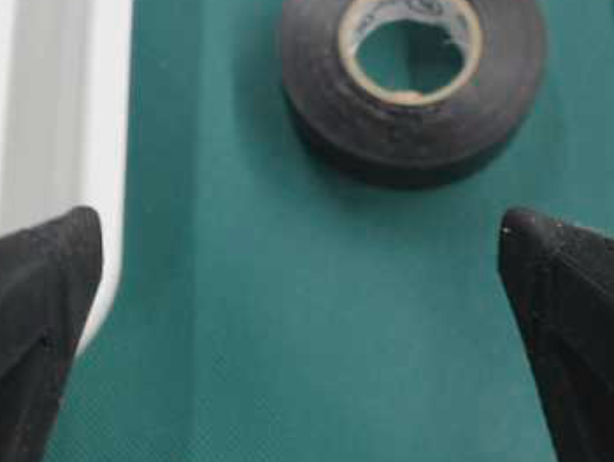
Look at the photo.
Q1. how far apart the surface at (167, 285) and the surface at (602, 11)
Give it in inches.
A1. About 5.6in.

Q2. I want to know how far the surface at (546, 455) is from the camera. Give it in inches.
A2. About 10.9in.

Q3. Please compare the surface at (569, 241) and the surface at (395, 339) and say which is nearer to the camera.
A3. The surface at (569, 241).

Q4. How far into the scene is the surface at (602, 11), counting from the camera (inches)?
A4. About 12.3in.

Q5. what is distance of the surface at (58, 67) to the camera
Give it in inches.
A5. About 12.0in.

